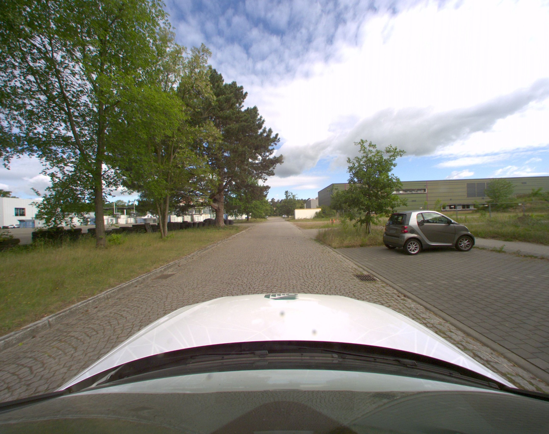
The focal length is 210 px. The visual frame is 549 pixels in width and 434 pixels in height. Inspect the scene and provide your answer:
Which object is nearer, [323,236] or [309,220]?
[323,236]

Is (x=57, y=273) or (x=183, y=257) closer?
(x=57, y=273)

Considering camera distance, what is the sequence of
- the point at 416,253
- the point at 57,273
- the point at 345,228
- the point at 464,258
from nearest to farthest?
the point at 57,273
the point at 464,258
the point at 416,253
the point at 345,228

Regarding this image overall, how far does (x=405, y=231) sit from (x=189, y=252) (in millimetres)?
8511

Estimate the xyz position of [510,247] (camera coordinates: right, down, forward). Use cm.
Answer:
(813, 110, 719)

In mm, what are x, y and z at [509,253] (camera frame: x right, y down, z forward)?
(7379, 1175, 6552)

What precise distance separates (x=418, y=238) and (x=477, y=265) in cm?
202

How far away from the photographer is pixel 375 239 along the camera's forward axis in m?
9.88

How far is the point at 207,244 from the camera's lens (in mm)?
11138

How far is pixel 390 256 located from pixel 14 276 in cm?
1030

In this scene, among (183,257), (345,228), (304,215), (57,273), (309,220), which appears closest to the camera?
(57,273)

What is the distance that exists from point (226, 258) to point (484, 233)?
11.9 meters

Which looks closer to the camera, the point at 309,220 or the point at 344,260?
the point at 344,260

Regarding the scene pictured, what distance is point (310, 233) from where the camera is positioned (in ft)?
54.5

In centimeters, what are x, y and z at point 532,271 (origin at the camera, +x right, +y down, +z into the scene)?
(590, 127, 476)

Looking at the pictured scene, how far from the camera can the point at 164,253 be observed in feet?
26.2

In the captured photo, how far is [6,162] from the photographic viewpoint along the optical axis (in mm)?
8621

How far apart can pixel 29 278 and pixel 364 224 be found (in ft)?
45.6

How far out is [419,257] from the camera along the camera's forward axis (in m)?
6.78

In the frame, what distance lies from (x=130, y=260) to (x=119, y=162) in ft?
11.0

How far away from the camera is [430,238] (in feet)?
24.0

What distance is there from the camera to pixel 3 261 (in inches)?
271

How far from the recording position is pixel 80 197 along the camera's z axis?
9480 millimetres
